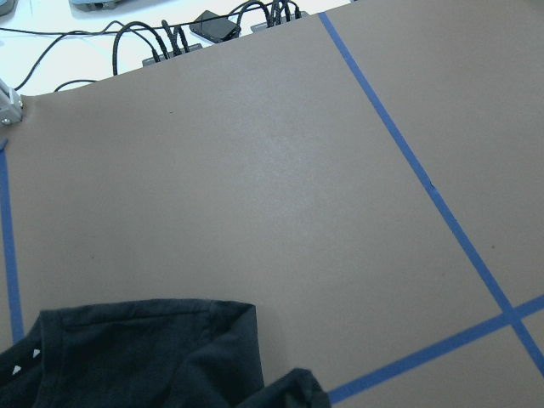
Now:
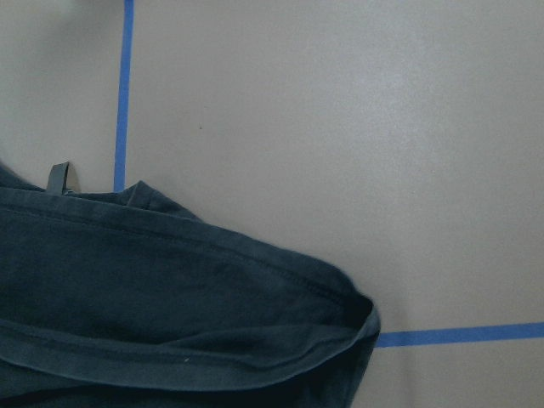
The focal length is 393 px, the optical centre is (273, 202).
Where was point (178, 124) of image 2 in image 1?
[69, 259]
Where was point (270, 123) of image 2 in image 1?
[158, 237]
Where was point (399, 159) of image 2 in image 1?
[277, 240]
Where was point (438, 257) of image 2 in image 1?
[329, 316]
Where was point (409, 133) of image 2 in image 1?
[279, 216]
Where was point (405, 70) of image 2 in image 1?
[264, 165]
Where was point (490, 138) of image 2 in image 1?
[343, 204]
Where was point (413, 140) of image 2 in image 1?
[284, 221]
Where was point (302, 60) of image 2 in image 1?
[175, 175]
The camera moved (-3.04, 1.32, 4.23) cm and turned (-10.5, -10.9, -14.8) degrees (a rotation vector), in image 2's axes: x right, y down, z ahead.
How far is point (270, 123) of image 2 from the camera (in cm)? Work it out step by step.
In image 1: (158, 237)
Lens distortion: small
With the camera's turn undone = (158, 237) rotated by (10.5, 10.9, 14.8) degrees = (239, 145)
Parallax in x = 239 − 270 = -31 px
Pixels from centre = 239 − 273 = -34 px
Depth = (focal length × move right − pixels from centre × move ahead) / parallax = (393 × (-3.04) − (-34) × 4.23) / (-31) = (-1194.72 − (-143.82)) / (-31) = -1050.9 / (-31) = 33.9 cm
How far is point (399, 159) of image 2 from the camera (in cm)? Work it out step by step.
In image 1: (277, 240)
Lens distortion: small
With the camera's turn undone = (277, 240) rotated by (10.5, 10.9, 14.8) degrees = (351, 178)
Parallax in x = 351 − 399 = -48 px
Pixels from centre = 351 − 273 = 78 px
Depth = (focal length × move right − pixels from centre × move ahead) / parallax = (393 × (-3.04) − 78 × 4.23) / (-48) = (-1194.72 − 329.94) / (-48) = -1524.66 / (-48) = 31.8 cm
